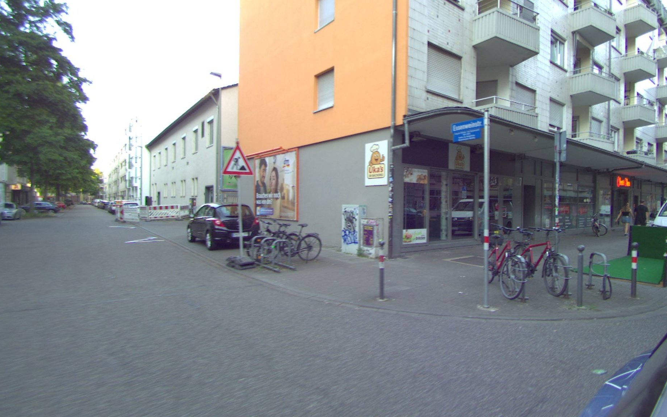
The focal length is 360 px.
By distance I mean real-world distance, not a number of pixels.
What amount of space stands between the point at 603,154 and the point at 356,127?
471 inches

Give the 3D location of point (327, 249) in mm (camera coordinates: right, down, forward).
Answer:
(-191, 1208, 11035)

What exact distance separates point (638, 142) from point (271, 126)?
23.0m

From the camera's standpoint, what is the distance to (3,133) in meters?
33.2

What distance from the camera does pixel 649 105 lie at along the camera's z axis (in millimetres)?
20791

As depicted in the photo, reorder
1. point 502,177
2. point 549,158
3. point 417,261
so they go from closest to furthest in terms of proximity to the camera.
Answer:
1. point 417,261
2. point 502,177
3. point 549,158

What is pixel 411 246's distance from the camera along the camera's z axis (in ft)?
33.8

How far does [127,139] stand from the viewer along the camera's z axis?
57153mm

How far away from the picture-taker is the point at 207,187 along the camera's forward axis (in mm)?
26245

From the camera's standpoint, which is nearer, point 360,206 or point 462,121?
point 462,121

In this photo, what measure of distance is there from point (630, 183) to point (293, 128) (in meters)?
21.8

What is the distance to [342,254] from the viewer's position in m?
10.1

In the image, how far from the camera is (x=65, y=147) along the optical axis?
37410mm

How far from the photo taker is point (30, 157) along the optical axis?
1271 inches

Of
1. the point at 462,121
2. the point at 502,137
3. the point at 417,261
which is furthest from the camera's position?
the point at 502,137

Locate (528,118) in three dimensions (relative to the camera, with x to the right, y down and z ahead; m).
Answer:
(6.22, -2.77, 11.51)

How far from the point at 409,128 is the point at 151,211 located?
25.1 metres

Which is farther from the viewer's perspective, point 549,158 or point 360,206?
point 549,158

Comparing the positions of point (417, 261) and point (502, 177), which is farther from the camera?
point (502, 177)

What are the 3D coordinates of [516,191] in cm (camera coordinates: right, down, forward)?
(709, -62, 1403)

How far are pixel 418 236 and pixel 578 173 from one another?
1253 centimetres

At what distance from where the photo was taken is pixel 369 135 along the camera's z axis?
1055 cm

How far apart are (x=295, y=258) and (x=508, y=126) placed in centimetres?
691
